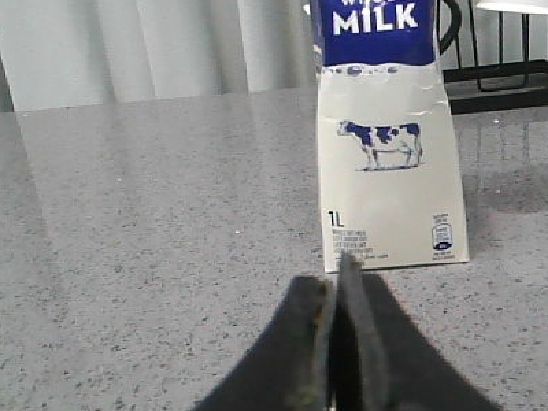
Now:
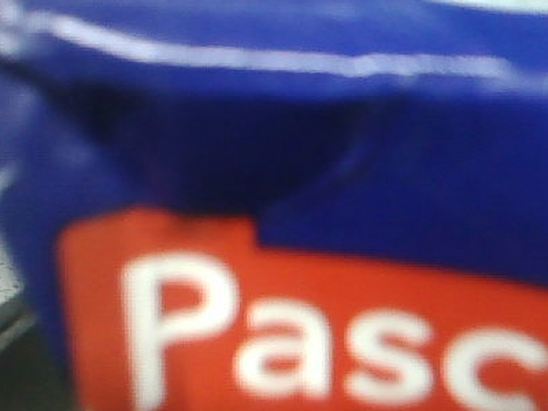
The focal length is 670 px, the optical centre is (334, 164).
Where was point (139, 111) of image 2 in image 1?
out of view
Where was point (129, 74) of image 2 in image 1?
out of view
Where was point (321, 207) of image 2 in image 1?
out of view
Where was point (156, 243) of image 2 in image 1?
out of view
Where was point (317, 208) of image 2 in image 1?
out of view
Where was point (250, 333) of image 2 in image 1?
out of view
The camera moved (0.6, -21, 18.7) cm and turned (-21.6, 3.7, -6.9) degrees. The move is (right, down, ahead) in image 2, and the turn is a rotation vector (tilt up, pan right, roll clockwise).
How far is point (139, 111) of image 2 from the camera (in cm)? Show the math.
In image 1: out of view, so can't triangulate
Depth ≈ 3.9 cm
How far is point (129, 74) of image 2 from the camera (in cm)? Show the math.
In image 1: out of view, so can't triangulate
Depth ≈ 3.9 cm
